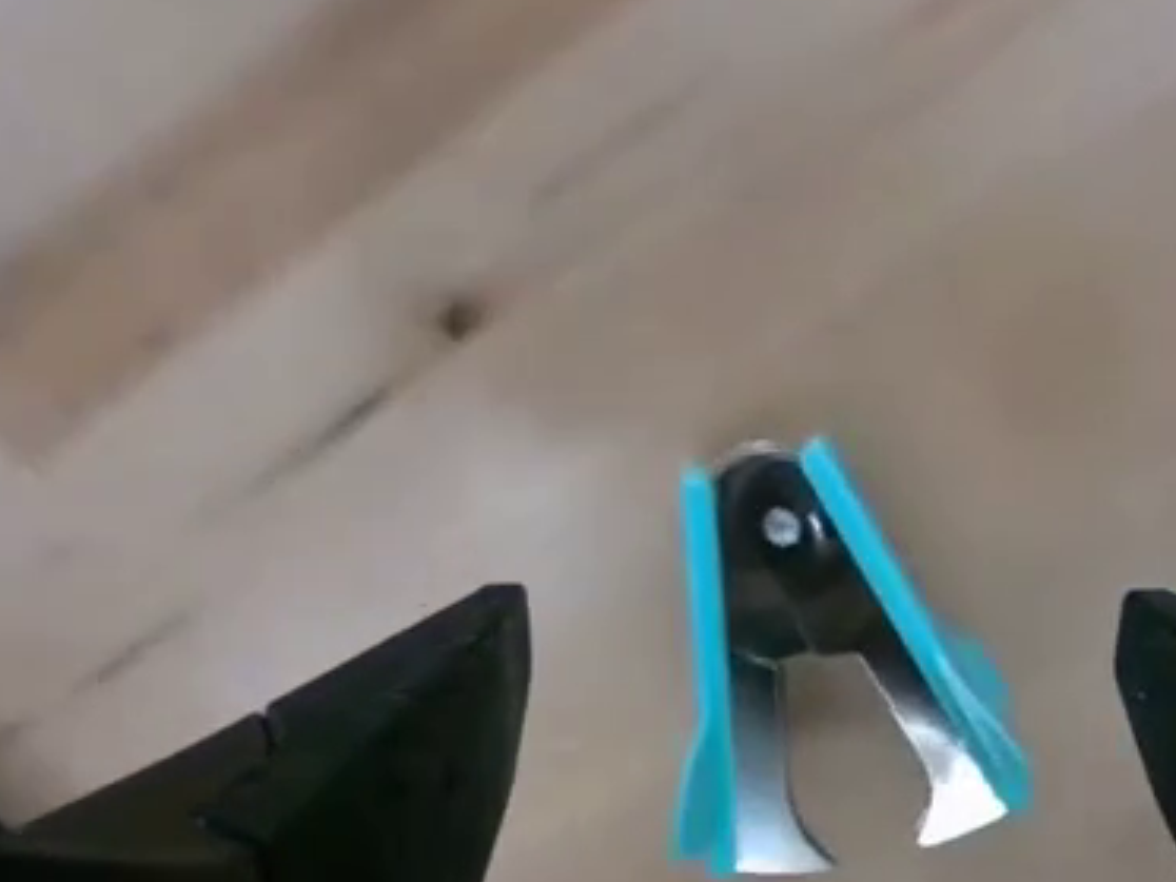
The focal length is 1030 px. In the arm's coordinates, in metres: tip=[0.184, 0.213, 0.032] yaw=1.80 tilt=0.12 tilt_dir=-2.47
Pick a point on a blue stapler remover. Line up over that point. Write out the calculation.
Blue stapler remover: at (798, 589)
Where the gripper would land: (827, 581)
Offset right in the image ≈ -0.003 m
Offset up in the image ≈ -0.001 m
Image right, in the arm's axes = (cos(yaw), sin(yaw)) = (cos(1.80), sin(1.80)) = (-0.227, 0.974)
Image up, in the arm's axes = (-sin(yaw), cos(yaw)) = (-0.974, -0.227)
Move = offset right · image right + offset up · image up = -0.003 · (-0.227, 0.974) + (-0.001) · (-0.974, -0.227) = (0.002, -0.003) m
New position = tip + move = (0.184, 0.213) + (0.002, -0.003) = (0.186, 0.210) m
Distance to move = √(0.002² + (-0.003)²) = 0.004 m
Lined up to begin with (within 0.02 m)? 0.004 < 0.02, so yes
